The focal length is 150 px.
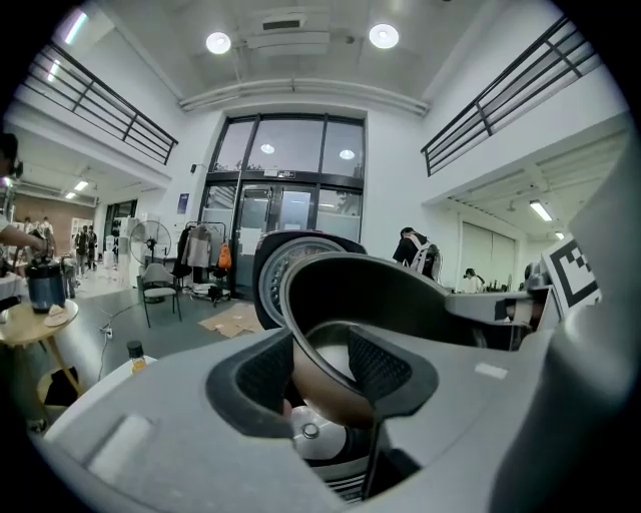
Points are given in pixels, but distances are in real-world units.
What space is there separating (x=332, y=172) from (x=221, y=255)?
8.594ft

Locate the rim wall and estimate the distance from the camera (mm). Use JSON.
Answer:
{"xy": [371, 292], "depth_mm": 189}

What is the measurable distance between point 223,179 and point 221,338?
3.010 m

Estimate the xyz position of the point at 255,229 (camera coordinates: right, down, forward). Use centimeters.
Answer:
(-124.0, -48.8, 283.2)

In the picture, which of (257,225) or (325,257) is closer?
(325,257)

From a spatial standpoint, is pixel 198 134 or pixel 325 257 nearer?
pixel 325 257

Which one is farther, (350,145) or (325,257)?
(350,145)

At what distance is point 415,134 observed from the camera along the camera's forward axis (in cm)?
252.7

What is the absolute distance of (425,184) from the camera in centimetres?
241.5

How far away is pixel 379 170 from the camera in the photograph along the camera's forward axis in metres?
2.572

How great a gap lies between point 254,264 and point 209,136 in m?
4.164

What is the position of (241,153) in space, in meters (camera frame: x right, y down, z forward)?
(-1.714, -2.253, 2.787)

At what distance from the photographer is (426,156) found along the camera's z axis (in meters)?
2.460

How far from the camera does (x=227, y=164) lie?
9.140 ft

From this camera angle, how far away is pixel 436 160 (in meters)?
2.219

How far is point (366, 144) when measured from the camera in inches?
106.95

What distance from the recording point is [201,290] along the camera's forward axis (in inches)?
96.20

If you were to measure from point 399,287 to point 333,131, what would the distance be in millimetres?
3856
